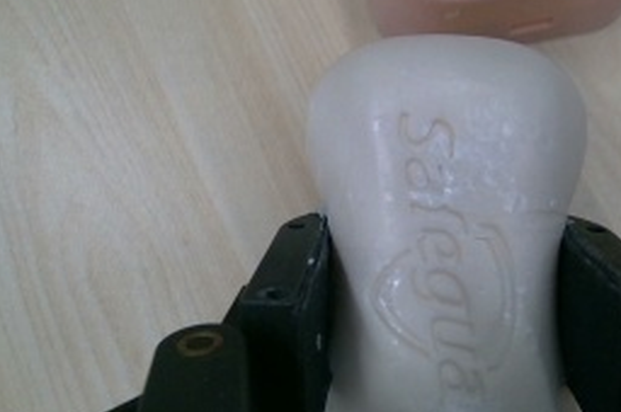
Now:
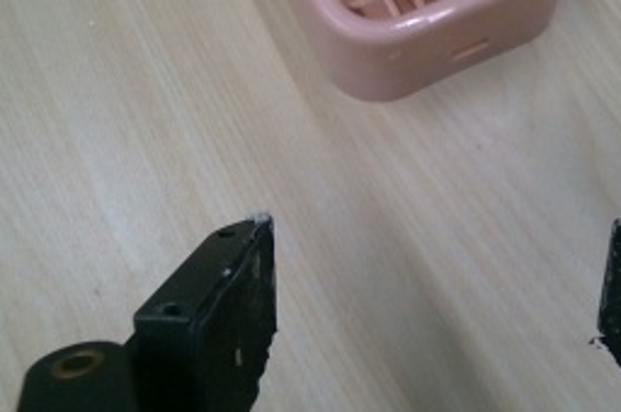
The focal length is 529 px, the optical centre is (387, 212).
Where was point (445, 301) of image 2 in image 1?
hidden
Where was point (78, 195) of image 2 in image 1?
[163, 135]
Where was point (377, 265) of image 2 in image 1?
hidden
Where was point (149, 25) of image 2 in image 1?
out of view
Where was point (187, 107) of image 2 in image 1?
[282, 47]
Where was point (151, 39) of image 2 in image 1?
out of view
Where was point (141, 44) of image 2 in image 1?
out of view
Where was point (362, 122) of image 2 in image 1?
hidden
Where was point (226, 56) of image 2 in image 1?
out of view
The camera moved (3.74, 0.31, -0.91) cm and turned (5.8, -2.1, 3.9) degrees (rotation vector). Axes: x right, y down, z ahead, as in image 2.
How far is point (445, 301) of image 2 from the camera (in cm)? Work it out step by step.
Match in image 1: hidden, so can't triangulate
Depth ~ 16.3 cm
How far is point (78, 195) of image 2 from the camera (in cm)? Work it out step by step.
Match in image 1: (163, 135)
Lens distortion: small
Without the rotation = (163, 135) rotated by (-5.8, 2.1, -3.9) degrees = (184, 204)
Shift in x = 184 - 78 = 106 px
Pixels from centre = 184 - 387 = -203 px
Depth = (focal length * move right - pixels from centre * move ahead) / shift = (529 * 3.74 - (-203) * (-0.91)) / 106 = (1978.46 - 184.73) / 106 = 1793.73 / 106 = 16.9 cm
